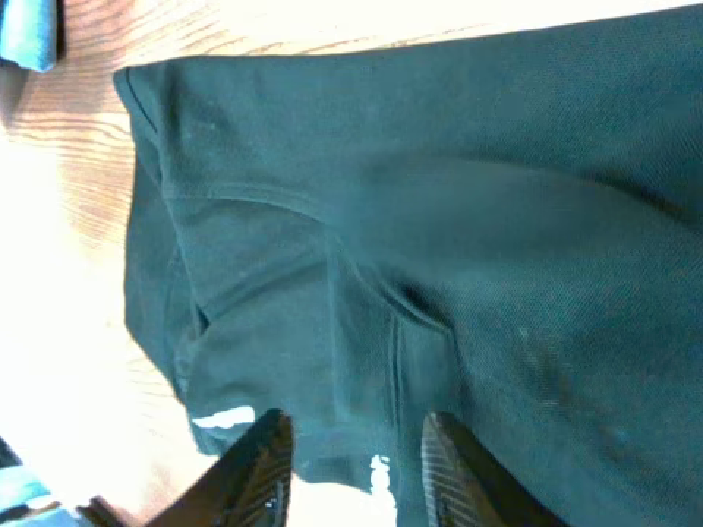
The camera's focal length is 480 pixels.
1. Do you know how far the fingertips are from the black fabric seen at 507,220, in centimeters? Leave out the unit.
9.7
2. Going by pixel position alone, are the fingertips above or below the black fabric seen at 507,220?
below
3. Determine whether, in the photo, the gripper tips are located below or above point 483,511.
above
